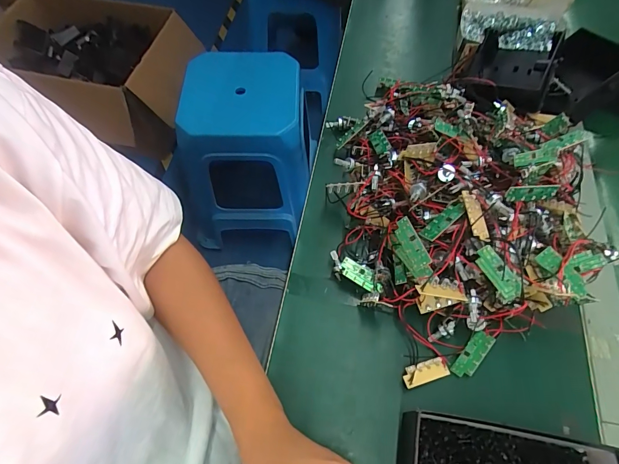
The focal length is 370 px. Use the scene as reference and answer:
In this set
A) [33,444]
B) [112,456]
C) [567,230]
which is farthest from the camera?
[567,230]

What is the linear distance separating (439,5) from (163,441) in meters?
0.745

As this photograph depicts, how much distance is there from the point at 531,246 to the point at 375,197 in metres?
0.153

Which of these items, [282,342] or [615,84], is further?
[615,84]

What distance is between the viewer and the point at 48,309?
0.722 feet

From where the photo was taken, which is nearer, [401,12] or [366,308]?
[366,308]

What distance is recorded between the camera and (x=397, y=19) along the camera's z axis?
2.058 ft

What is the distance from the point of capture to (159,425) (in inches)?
13.21

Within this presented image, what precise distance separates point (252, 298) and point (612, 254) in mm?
426

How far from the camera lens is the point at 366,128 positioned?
0.453m

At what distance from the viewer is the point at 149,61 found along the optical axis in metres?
1.283

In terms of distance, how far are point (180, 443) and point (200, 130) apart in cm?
66.9

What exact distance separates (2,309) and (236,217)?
91.3cm

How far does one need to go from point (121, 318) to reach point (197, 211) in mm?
828

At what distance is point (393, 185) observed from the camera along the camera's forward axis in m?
0.386

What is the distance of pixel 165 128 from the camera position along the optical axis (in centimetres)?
119.3

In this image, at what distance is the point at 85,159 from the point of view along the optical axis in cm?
27.4

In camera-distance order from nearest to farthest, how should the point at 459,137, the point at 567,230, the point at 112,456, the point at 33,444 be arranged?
the point at 33,444, the point at 112,456, the point at 567,230, the point at 459,137

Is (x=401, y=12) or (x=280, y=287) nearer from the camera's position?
(x=280, y=287)

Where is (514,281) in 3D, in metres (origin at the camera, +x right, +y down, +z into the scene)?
(0.167, 0.040, 0.298)

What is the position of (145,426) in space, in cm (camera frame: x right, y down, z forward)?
(-14.5, 17.2, 32.3)

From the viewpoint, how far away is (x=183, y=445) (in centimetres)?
35.5

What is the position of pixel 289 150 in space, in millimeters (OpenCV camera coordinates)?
(-49, -199, 889)
